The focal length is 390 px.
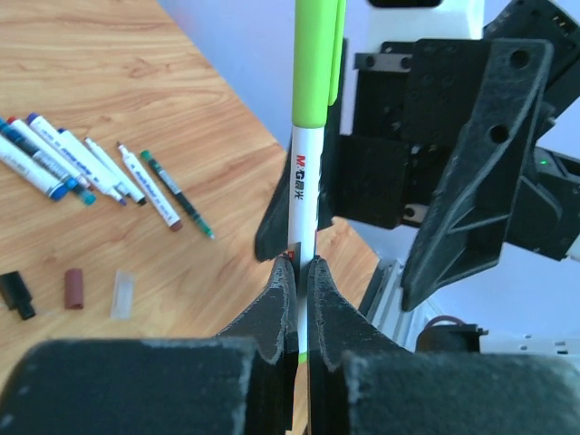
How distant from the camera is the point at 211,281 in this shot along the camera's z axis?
15.67 inches

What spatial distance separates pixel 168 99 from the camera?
0.516 m

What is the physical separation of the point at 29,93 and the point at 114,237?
6.48 inches

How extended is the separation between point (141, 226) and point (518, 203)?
31.9 cm

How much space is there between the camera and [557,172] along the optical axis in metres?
0.248

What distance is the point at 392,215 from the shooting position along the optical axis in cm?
21.7

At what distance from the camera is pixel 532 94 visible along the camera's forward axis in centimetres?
15.3

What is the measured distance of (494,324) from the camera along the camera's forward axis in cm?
67.1

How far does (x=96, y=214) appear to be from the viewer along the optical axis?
1.164 feet

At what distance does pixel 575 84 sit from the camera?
22.8 cm

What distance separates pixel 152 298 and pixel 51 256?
85 mm

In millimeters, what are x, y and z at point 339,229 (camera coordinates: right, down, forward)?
(79, 20, 623)

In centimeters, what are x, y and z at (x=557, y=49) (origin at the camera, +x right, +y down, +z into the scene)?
(15.3, -9.6, 21.6)

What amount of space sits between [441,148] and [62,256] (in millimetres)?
290

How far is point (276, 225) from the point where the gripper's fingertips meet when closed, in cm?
3.5

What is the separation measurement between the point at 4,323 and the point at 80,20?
1.275 feet

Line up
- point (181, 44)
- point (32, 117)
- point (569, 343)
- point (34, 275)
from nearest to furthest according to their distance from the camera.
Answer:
point (34, 275), point (569, 343), point (32, 117), point (181, 44)

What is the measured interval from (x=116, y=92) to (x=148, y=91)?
4.7 centimetres

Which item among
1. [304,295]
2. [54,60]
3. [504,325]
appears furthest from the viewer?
[504,325]

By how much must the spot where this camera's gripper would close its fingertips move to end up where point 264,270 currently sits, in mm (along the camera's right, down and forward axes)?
(-35, 43, 310)

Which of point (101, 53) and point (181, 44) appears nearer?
point (101, 53)

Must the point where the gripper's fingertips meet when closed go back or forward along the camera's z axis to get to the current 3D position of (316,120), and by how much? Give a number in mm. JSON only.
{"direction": "back", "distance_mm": 32}

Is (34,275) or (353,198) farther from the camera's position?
(34,275)

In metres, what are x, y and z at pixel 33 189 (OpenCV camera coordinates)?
(-0.210, -0.023, 0.330)

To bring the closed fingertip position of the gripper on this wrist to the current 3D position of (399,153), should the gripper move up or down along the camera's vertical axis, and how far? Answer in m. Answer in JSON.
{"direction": "up", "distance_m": 0.053}

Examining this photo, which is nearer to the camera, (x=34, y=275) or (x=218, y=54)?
(x=34, y=275)

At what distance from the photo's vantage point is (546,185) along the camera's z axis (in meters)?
0.245
